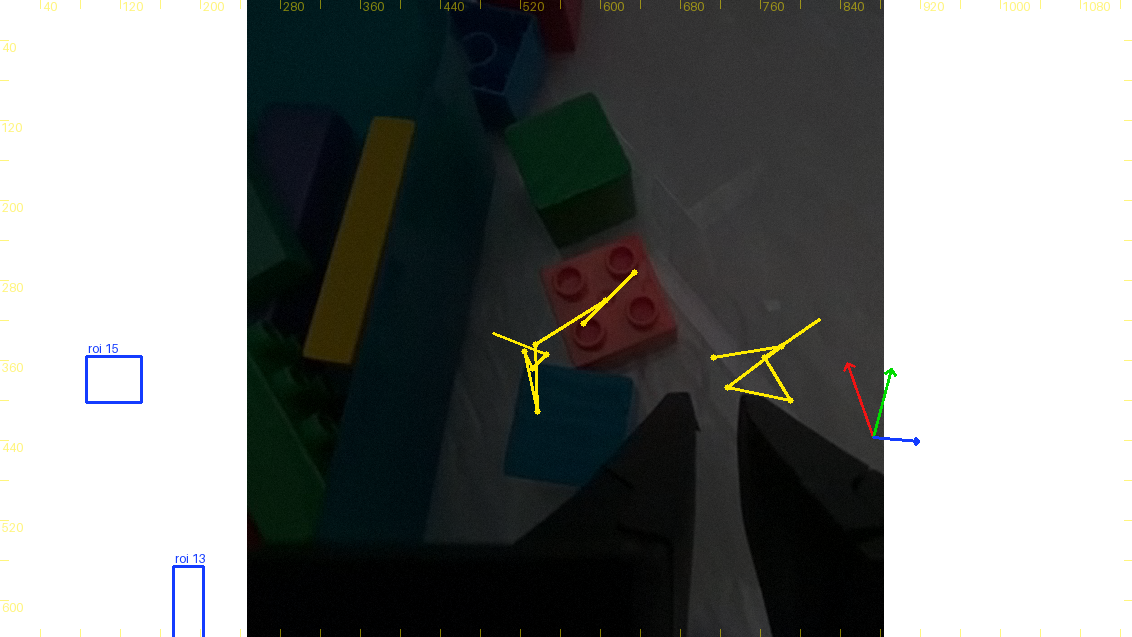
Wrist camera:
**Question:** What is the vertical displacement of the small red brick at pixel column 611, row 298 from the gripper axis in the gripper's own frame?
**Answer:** 2 mm up

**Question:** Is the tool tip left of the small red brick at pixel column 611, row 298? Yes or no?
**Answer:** No

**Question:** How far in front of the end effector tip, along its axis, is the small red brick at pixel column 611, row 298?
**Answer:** 71 mm

